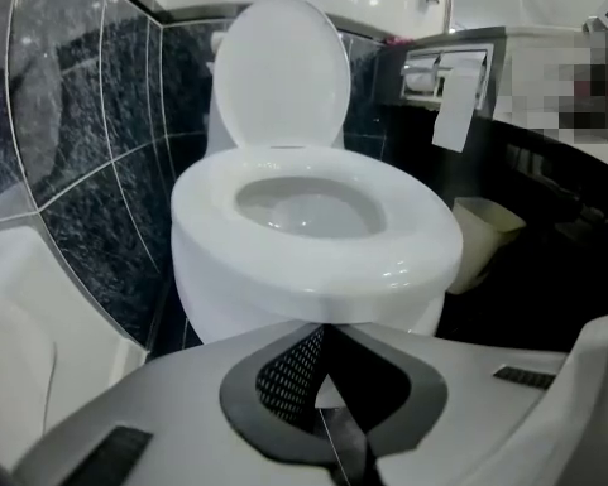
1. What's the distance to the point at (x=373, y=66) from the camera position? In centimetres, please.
54.5 cm
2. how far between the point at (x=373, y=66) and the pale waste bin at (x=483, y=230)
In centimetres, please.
74.7 cm
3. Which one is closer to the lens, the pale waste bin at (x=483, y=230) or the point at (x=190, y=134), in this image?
The pale waste bin at (x=483, y=230)
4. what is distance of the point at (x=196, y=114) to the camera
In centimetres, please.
56.4 cm
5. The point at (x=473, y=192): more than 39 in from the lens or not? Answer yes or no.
No
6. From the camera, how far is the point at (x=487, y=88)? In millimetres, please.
224 mm
